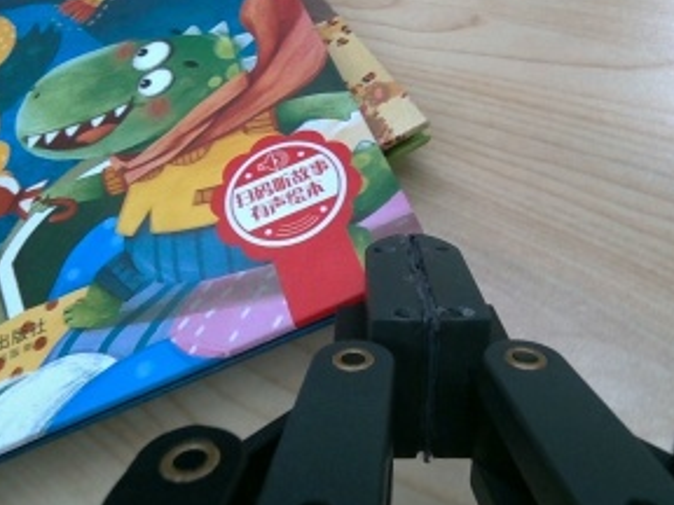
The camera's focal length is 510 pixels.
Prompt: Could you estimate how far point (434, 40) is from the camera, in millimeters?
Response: 179mm

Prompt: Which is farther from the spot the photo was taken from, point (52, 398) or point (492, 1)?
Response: Point (492, 1)

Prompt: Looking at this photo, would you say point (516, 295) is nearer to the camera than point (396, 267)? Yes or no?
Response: No

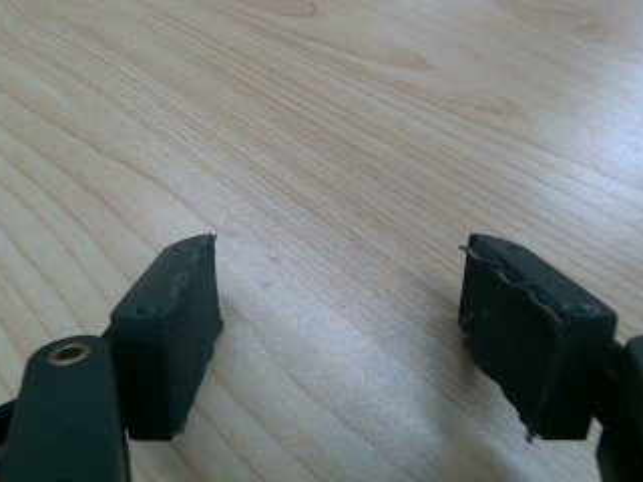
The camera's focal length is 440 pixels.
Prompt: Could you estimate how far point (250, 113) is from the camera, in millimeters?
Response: 143mm

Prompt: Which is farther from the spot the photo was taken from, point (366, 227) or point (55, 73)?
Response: Point (55, 73)

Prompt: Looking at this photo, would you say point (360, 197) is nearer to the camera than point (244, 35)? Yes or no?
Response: Yes

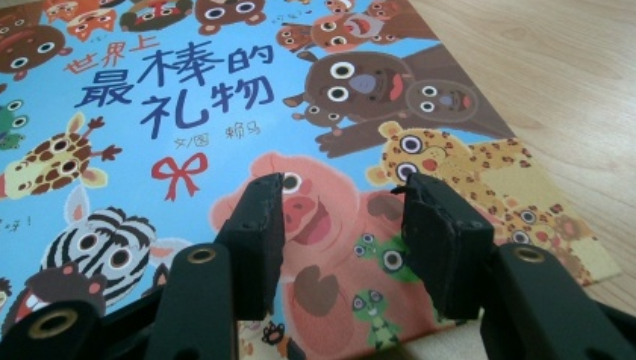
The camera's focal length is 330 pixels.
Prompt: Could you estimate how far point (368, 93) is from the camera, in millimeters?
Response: 148mm

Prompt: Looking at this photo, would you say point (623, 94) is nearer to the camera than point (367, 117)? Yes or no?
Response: No

